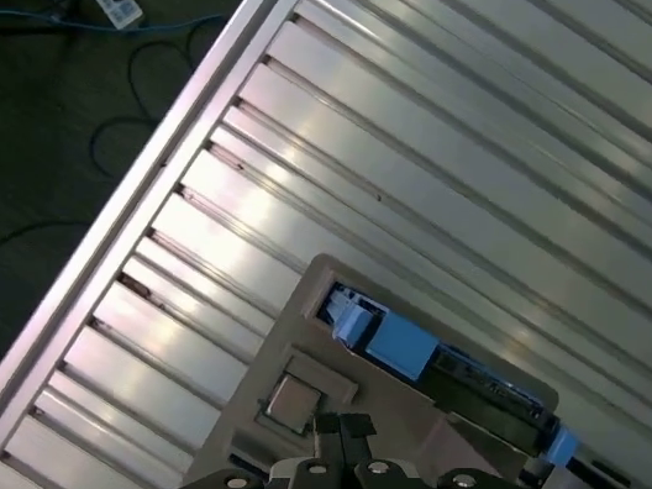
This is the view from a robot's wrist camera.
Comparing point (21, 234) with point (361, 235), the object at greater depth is point (21, 234).
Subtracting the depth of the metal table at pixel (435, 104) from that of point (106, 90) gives 0.799 metres.
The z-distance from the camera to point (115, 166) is 1.182 metres.
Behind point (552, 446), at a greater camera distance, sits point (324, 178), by 0.161 metres.
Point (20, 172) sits 1.163 metres from the camera.
